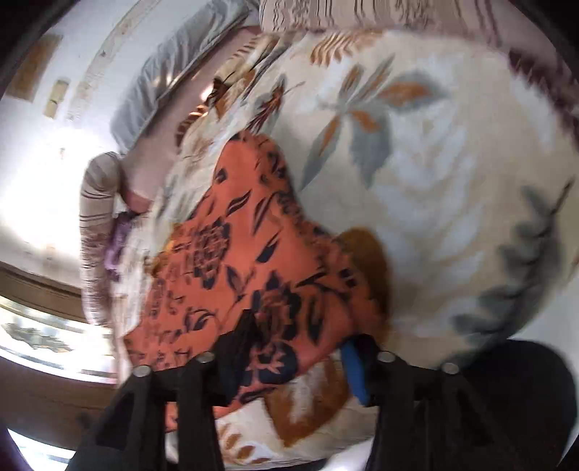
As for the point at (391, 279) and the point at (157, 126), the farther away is the point at (157, 126).
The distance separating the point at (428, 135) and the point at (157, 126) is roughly 678mm.
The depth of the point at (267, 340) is 102mm.
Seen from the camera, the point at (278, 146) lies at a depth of 234mm.
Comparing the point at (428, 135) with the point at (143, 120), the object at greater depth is the point at (143, 120).
